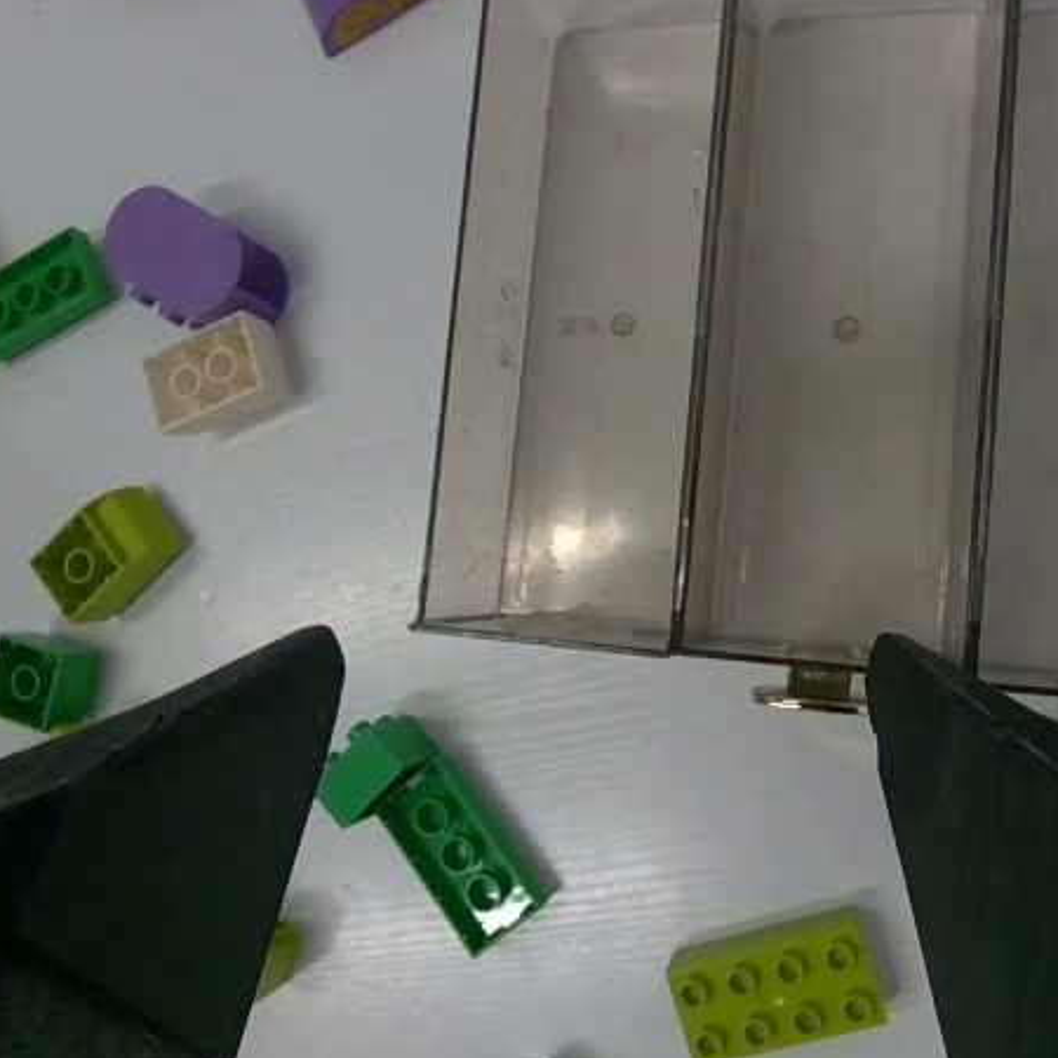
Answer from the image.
<question>Tell me how long the yellow-green brick is, end to end. Answer in cm. Number only.</question>
<answer>6.5</answer>
<question>From this vantage point, how far off is the yellow-green brick? Answer in cm. Number only.</question>
<answer>29.1</answer>
